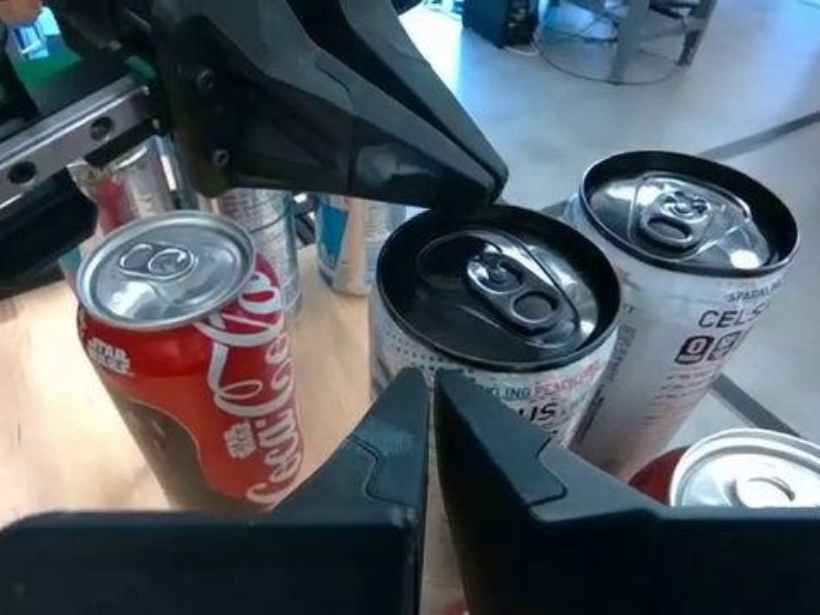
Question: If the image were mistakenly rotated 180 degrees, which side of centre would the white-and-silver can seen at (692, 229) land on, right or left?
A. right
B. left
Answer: B. left

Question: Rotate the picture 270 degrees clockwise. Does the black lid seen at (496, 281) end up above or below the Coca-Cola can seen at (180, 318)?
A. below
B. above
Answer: B. above

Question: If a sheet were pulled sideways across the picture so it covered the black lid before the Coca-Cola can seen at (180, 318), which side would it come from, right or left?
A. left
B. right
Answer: B. right

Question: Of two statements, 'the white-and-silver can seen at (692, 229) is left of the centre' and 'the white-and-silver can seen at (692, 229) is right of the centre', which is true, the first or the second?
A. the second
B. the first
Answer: A. the second

